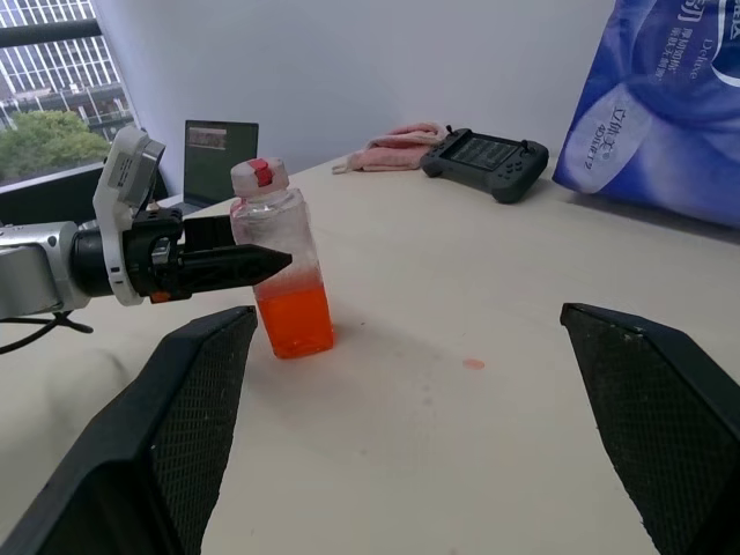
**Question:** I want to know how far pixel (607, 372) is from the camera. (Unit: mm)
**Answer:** 85 mm

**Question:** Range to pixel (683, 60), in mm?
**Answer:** 447 mm

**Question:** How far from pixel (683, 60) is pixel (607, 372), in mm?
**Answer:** 509 mm

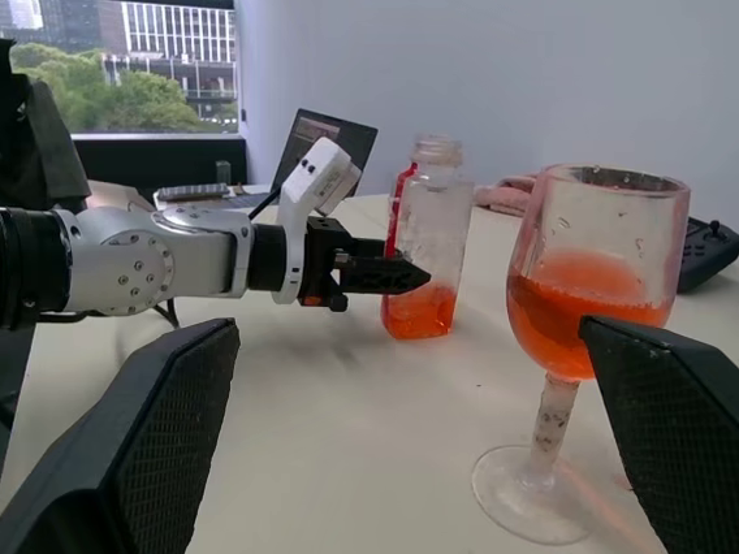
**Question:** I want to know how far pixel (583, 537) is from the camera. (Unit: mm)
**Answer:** 241 mm

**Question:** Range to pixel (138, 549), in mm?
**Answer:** 60 mm

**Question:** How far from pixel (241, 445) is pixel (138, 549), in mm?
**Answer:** 226 mm

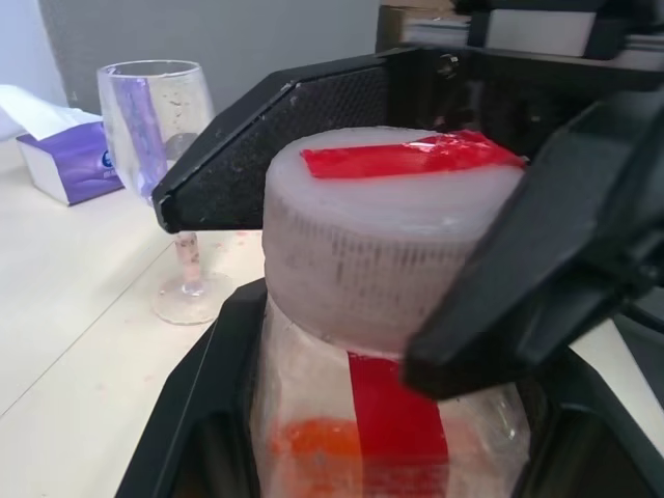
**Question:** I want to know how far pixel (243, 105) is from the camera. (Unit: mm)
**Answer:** 76 mm

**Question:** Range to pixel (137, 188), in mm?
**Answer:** 246 mm

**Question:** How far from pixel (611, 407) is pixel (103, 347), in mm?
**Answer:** 306 mm

